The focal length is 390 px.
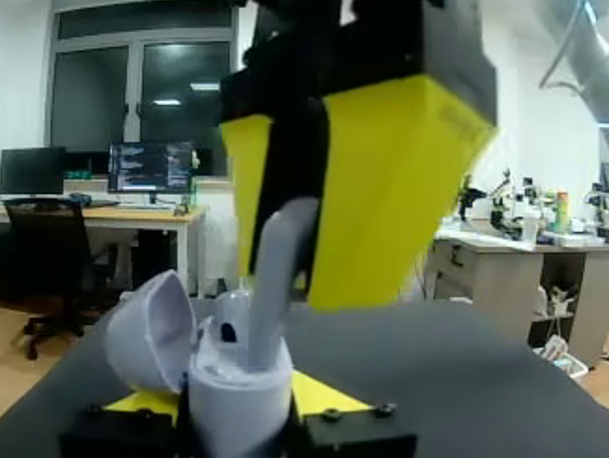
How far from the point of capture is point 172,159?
2.420m

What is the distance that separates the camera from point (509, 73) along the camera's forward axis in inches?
107.26

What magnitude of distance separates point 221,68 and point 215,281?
1.661 meters

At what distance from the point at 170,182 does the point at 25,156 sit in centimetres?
113.8

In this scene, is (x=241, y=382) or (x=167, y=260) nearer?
(x=241, y=382)

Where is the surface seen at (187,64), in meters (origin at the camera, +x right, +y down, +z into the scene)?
(-0.897, -1.325, 2.851)

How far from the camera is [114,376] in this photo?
0.402 meters

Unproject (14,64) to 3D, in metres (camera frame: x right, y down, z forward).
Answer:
(-2.284, -1.361, 2.327)

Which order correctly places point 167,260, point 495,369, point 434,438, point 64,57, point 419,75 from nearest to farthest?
point 419,75 → point 434,438 → point 495,369 → point 167,260 → point 64,57

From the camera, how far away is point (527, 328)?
1540 millimetres

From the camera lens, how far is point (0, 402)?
3.865 ft

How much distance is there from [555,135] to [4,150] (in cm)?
432.7

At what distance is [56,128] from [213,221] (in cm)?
167.7

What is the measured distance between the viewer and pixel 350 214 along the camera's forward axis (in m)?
0.059

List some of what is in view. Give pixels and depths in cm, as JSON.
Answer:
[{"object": "earbud case", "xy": [240, 395], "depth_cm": 7.8}]

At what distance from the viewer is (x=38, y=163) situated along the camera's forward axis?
7.456 feet

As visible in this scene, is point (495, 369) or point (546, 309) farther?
point (546, 309)

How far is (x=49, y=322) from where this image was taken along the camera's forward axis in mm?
1896
